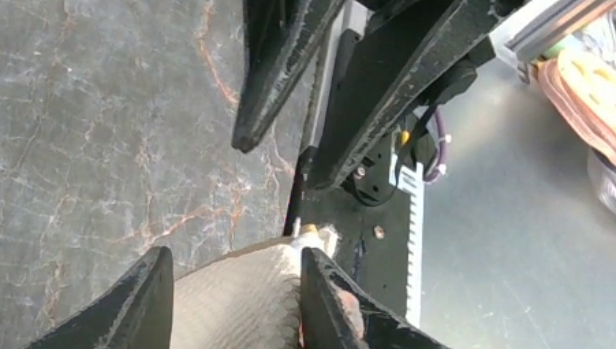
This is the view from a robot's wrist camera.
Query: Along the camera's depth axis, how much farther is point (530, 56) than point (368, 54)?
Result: 24.6 in.
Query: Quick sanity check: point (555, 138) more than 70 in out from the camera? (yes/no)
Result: No.
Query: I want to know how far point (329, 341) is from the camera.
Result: 3.8 in.
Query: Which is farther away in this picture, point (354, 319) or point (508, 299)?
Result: Point (508, 299).
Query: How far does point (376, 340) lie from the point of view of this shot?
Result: 3.5 in.
